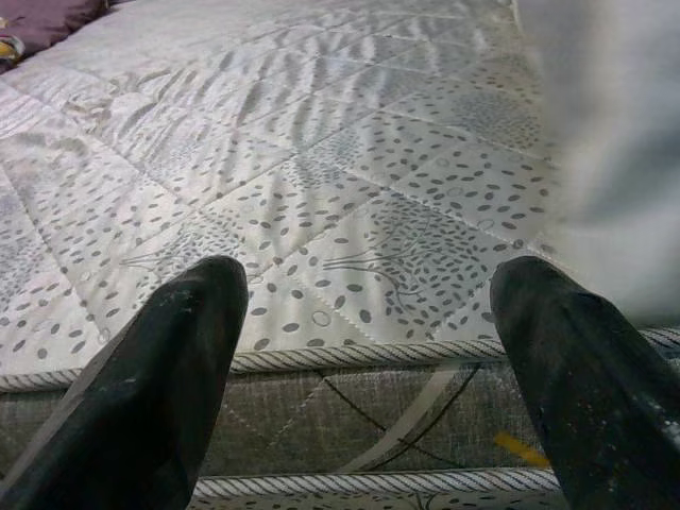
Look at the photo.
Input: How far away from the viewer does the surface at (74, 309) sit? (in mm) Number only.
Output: 267
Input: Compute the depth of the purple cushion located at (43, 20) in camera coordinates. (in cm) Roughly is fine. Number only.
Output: 101
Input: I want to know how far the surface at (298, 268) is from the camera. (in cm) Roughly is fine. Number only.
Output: 26
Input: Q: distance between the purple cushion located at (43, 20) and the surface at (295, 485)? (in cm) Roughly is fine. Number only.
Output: 123
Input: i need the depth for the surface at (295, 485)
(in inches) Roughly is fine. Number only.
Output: 9
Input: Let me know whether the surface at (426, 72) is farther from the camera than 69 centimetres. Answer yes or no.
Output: no
